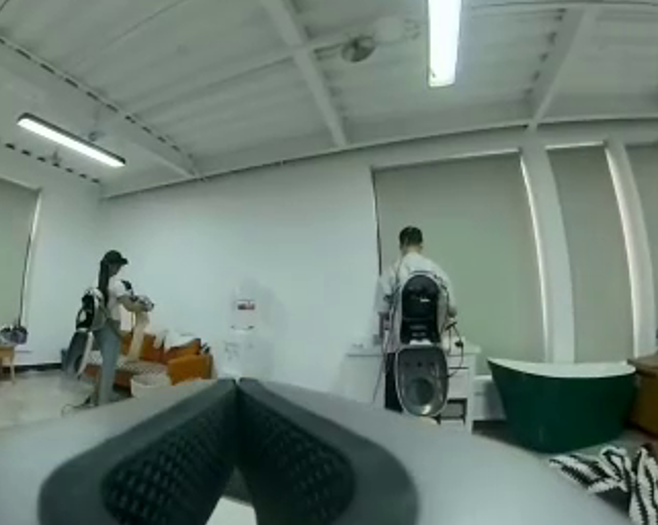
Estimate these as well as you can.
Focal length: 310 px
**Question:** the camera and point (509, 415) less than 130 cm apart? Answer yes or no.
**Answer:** no

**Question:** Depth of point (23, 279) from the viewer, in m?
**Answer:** 2.781 m

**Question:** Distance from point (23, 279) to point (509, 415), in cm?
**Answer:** 541.7 cm

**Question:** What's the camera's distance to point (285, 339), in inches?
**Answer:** 121.7 in

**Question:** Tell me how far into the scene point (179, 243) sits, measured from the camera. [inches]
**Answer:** 138.9 in

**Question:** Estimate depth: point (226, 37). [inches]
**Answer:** 66.2 in

